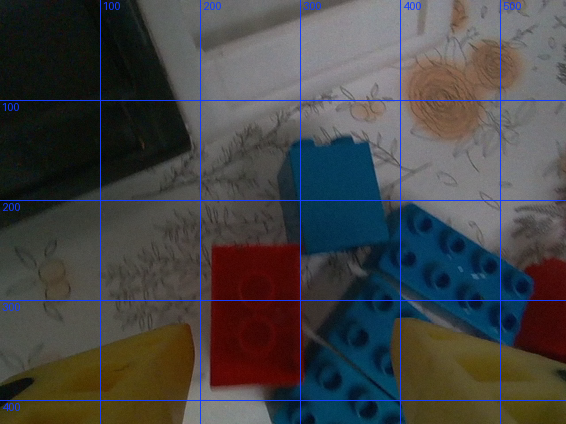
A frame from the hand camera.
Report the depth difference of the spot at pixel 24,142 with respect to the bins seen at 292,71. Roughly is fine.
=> -26 mm
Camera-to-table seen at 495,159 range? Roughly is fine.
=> 177 mm
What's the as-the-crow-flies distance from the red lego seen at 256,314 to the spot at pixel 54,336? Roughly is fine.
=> 78 mm
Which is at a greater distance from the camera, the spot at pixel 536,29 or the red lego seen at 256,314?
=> the spot at pixel 536,29
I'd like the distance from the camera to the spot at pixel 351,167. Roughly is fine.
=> 128 mm
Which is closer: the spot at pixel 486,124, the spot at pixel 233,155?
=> the spot at pixel 233,155
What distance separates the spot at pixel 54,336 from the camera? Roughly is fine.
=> 128 mm
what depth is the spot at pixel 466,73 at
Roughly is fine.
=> 185 mm
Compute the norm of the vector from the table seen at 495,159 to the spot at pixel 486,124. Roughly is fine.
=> 20 mm
